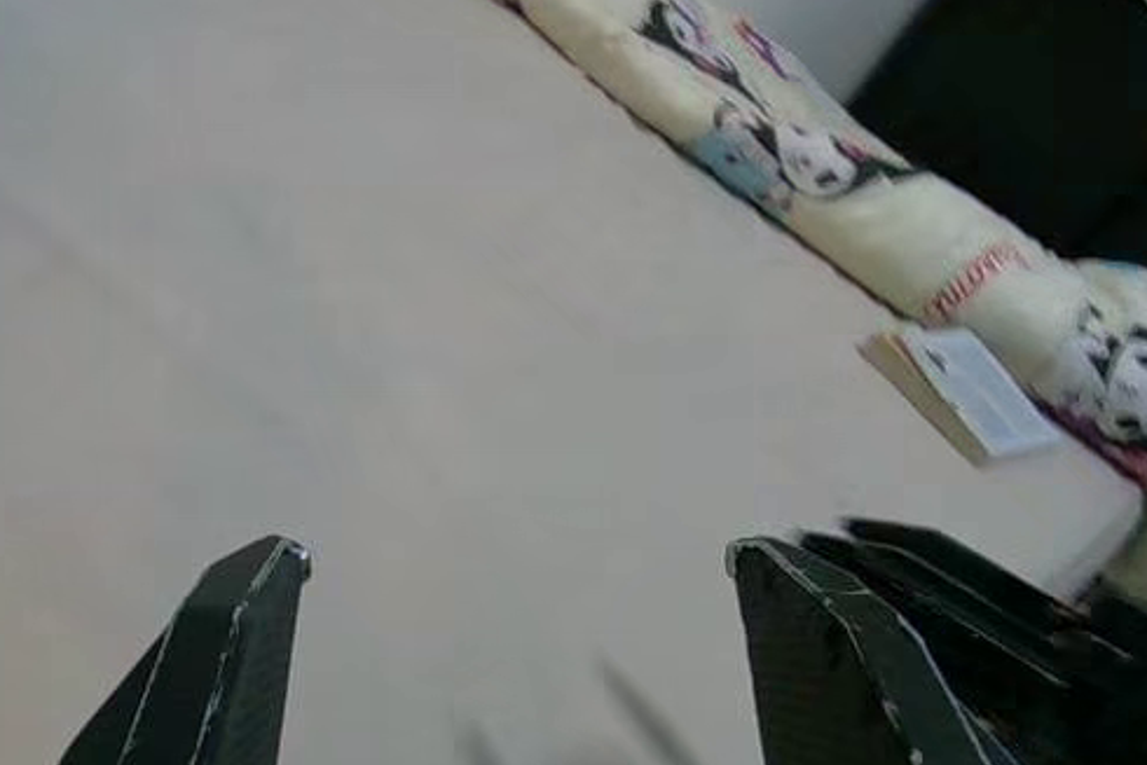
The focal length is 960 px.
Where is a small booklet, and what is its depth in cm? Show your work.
Location: (970, 389)
Edge pixels: (901, 329), (1027, 454)
Apparent size = sqrt((1027 - 901)^2 + (454 - 329)^2) = 177 px
Physical size: about 14.2 cm
Distance from the camera = focal length * physical size / apparent size = 960 * 14.2 / 177 = 77.0 cm
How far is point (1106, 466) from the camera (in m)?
0.849
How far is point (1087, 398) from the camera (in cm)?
85.9
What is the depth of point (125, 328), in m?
0.364
